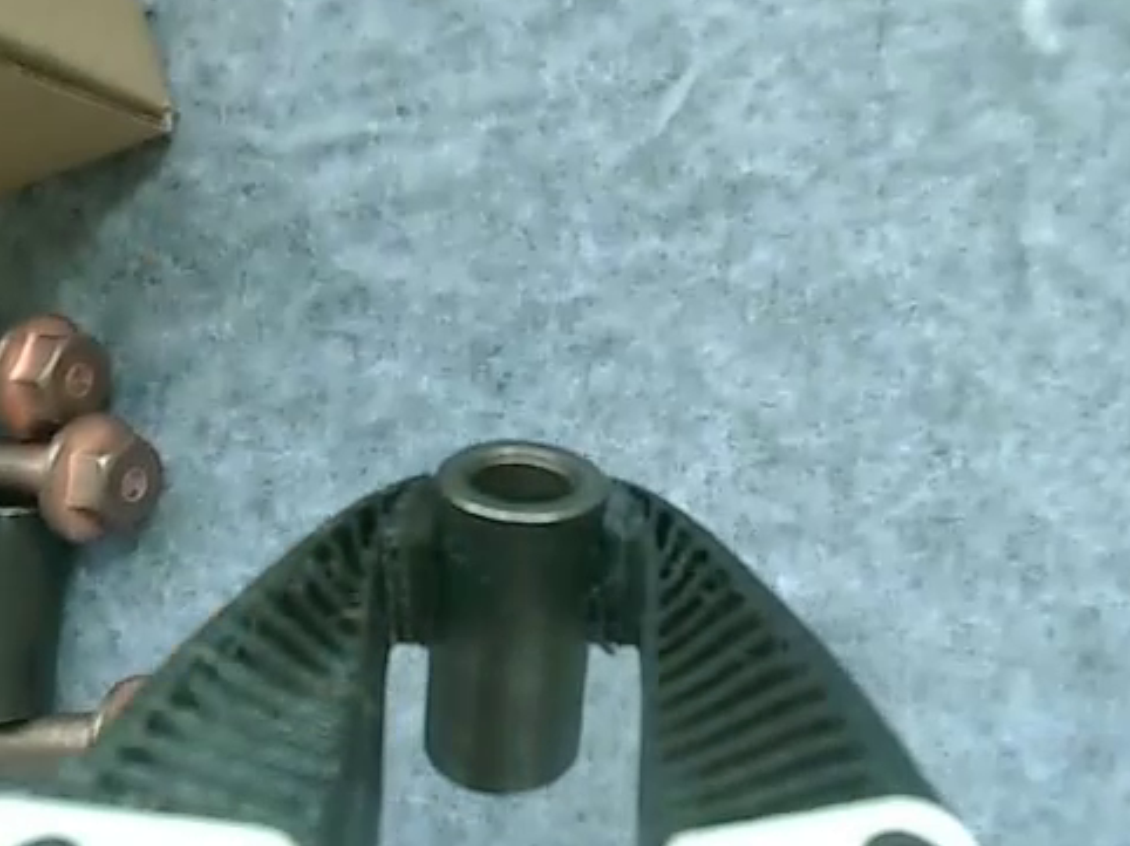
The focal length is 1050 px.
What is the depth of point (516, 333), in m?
0.166
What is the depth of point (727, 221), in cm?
16.0
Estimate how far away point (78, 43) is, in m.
0.154
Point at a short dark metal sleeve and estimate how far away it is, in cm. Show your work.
Pixel: (486, 704)
Opposite edges: (491, 790), (526, 445)
Apparent span = √((526 - 491)² + (790 - 445)²) = 347 px
Physical span ≈ 3.8 cm
Distance from the camera = focal length × physical span / apparent span = 1050 × 3.8 / 347 = 11.5 cm
